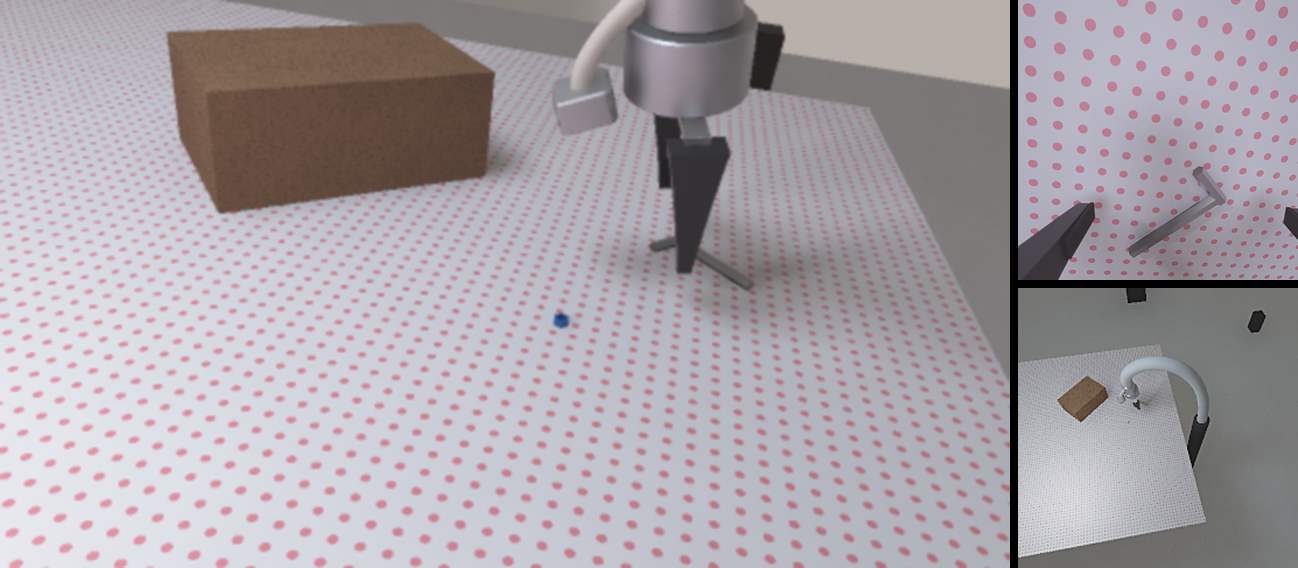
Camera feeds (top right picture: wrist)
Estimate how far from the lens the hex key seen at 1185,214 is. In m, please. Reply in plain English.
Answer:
Relative to the camera, the hex key seen at 1185,214 sits at a depth of 0.138 m.
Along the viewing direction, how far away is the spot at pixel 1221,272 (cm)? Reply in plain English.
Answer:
The z-distance from the camera to the spot at pixel 1221,272 is 17.5 cm.
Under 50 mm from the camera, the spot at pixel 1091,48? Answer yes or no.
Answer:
No.
